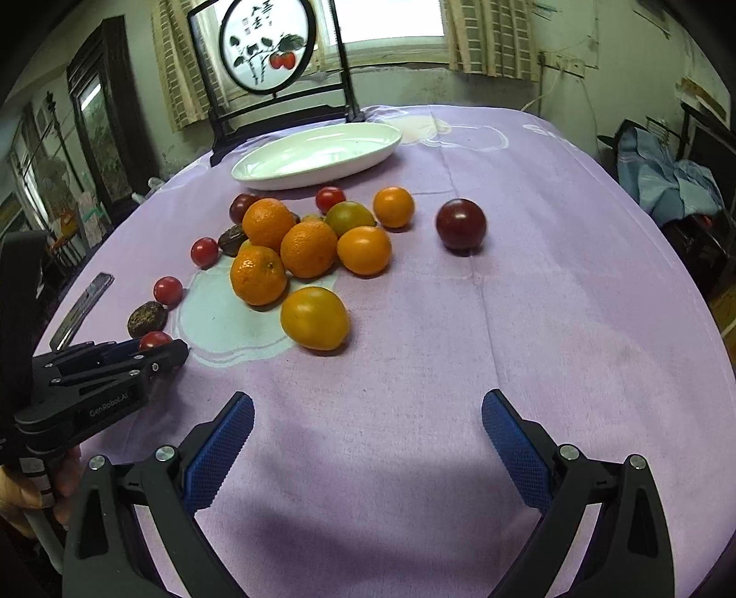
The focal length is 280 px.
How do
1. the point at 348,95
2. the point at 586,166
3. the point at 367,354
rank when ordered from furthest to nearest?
1. the point at 348,95
2. the point at 586,166
3. the point at 367,354

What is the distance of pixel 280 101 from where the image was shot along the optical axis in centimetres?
48.0

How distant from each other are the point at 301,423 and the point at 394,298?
3.95 inches

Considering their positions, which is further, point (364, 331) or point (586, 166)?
point (586, 166)

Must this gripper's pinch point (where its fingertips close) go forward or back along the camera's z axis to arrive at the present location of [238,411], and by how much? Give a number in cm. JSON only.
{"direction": "back", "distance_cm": 3.5}

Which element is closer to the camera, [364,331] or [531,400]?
[531,400]

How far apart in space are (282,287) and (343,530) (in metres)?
0.16

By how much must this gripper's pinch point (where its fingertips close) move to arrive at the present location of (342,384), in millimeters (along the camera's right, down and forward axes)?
(-16, 3, 26)

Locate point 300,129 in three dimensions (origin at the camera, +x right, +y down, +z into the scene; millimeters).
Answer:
(-165, -438, 558)

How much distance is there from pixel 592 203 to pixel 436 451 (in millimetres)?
326

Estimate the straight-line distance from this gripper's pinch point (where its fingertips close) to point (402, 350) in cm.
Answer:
4.2

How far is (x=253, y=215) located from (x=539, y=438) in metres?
0.23

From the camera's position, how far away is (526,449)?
2.78 inches

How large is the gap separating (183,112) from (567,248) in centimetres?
142.8

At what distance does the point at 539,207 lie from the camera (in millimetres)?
240

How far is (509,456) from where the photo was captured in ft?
0.27

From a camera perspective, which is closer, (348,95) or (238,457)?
(238,457)

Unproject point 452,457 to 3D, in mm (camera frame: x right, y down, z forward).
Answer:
(40, 70, 120)

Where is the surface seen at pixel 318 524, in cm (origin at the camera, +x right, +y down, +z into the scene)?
(-2.5, 10.1, 10.7)

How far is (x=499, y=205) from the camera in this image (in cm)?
24.9

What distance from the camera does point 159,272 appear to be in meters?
0.27

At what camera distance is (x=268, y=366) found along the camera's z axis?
0.555ft

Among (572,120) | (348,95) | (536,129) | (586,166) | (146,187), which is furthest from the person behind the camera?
(146,187)

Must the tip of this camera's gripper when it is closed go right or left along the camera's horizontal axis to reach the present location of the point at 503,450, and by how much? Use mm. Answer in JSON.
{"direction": "right", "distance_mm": 49}

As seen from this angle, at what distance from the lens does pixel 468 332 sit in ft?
0.54

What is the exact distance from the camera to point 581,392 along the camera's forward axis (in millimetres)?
125

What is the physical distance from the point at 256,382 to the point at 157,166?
1.87 m
